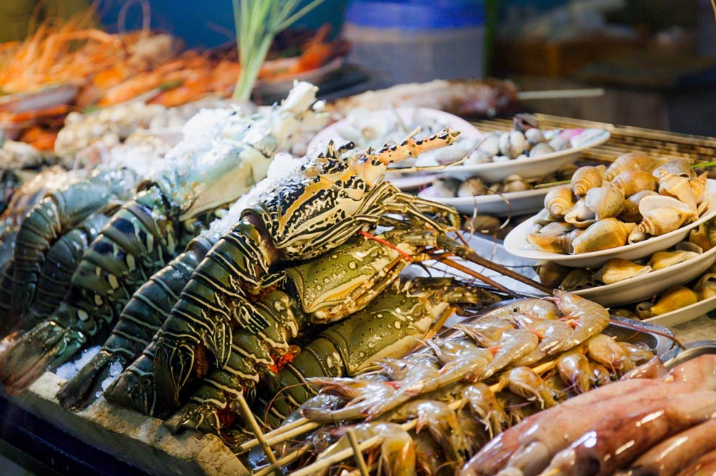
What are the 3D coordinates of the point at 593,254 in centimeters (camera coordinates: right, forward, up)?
(61, 214, -4)

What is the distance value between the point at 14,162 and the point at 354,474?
9.17ft

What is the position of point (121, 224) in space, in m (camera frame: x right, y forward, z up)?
(-0.76, 2.58, 0.04)

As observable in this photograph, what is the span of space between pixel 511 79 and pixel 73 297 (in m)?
5.14

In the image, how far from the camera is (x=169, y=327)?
2.06m

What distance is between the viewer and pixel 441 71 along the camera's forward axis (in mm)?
5366

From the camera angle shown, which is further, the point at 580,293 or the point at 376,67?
the point at 376,67

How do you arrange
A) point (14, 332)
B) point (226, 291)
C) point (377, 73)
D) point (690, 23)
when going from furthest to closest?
point (690, 23)
point (377, 73)
point (14, 332)
point (226, 291)

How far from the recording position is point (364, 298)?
2.14 meters

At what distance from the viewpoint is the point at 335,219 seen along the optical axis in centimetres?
216

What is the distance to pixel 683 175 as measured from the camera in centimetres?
234

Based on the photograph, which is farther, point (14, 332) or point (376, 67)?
point (376, 67)

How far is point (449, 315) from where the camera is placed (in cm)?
219

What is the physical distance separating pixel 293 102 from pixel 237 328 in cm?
99

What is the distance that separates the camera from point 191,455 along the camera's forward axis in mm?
1868

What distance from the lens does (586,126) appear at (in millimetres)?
3643

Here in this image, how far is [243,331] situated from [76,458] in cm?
63

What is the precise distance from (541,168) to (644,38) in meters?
4.67

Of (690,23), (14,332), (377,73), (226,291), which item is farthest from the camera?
(690,23)

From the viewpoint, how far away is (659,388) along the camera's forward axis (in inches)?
60.1

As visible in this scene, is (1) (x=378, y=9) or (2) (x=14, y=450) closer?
(2) (x=14, y=450)

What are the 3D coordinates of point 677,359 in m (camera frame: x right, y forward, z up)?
(0.66, 1.73, -0.25)

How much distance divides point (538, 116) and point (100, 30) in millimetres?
3412
